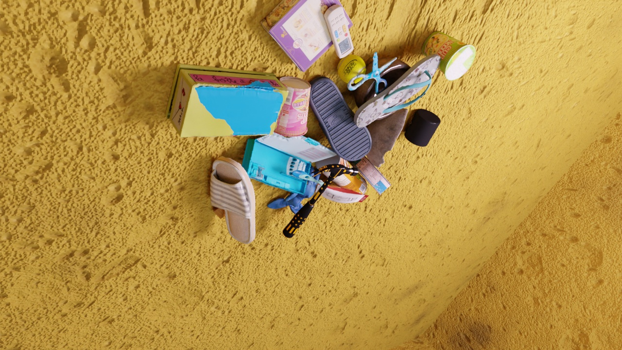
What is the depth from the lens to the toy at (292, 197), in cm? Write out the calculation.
Edge pixels: (304, 171), (275, 209)
Real size across the line of sight ≈ 13.5 cm
Size in the image = sqrt((304 - 275)^2 + (209 - 171)^2) = 48 px
Focal length ≈ 450 px
Distance = focal length * real size / size in the image = 450 * 13.5 / 48 = 126.6 cm
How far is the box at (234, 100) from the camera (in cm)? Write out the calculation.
Edge pixels: (168, 100), (279, 112)
Real size across the line of sight ≈ 22.6 cm
Size in the image = sqrt((279 - 168)^2 + (112 - 100)^2) = 112 px
Distance = focal length * real size / size in the image = 450 * 22.6 / 112 = 90.8 cm
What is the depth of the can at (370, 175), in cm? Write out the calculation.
Edge pixels: (359, 161), (386, 189)
Real size across the line of sight ≈ 11.7 cm
Size in the image = sqrt((386 - 359)^2 + (189 - 161)^2) = 39 px
Distance = focal length * real size / size in the image = 450 * 11.7 / 39 = 135.0 cm
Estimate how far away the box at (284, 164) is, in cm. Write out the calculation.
Edge pixels: (242, 165), (335, 155)
Real size across the line of sight ≈ 23.2 cm
Size in the image = sqrt((335 - 242)^2 + (165 - 155)^2) = 94 px
Distance = focal length * real size / size in the image = 450 * 23.2 / 94 = 111.1 cm
